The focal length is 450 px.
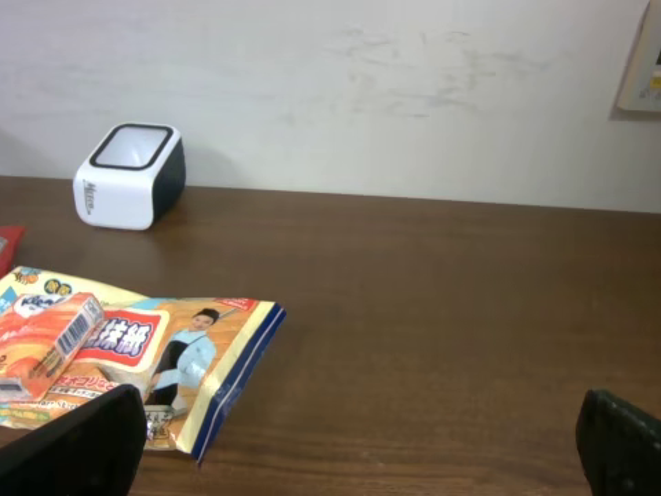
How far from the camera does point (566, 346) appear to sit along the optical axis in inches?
14.51

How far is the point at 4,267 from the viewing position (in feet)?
1.31

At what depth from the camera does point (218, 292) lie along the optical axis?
42.3 centimetres

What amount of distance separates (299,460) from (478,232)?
371 millimetres

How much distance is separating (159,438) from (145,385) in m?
0.03

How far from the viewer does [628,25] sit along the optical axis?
485 millimetres

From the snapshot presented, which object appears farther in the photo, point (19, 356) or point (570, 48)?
point (570, 48)

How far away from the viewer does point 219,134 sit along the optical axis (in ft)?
2.00

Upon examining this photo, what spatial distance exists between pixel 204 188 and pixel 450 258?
1.169 ft

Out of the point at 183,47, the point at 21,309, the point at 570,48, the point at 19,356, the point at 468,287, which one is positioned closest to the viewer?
the point at 19,356

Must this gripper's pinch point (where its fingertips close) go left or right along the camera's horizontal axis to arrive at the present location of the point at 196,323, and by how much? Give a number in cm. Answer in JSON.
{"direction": "left", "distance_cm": 9.8}

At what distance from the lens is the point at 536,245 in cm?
52.2

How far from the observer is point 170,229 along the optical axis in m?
0.53

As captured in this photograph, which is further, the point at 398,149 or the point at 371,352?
the point at 398,149

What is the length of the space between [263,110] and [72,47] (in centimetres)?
24.2

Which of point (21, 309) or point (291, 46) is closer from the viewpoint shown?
point (21, 309)

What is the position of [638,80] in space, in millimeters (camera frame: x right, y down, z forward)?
(369, -201, 507)

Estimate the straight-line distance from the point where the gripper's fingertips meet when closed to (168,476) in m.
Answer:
0.22

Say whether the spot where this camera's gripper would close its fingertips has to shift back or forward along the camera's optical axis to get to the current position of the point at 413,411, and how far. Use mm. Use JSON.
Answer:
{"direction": "forward", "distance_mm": 213}

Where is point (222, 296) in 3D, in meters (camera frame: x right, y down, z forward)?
(-0.098, 0.045, 0.418)

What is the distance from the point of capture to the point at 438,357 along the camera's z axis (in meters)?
0.35

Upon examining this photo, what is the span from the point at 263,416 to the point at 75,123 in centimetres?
51.2

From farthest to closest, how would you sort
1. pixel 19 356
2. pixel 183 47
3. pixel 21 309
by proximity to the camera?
1. pixel 183 47
2. pixel 21 309
3. pixel 19 356

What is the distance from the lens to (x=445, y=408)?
1.018ft

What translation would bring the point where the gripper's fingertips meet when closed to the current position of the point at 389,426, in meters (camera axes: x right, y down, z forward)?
(0.033, 0.085, 0.202)

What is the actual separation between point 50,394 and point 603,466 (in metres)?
0.30

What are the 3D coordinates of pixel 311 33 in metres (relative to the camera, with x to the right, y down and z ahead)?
(-0.021, -0.256, 0.535)
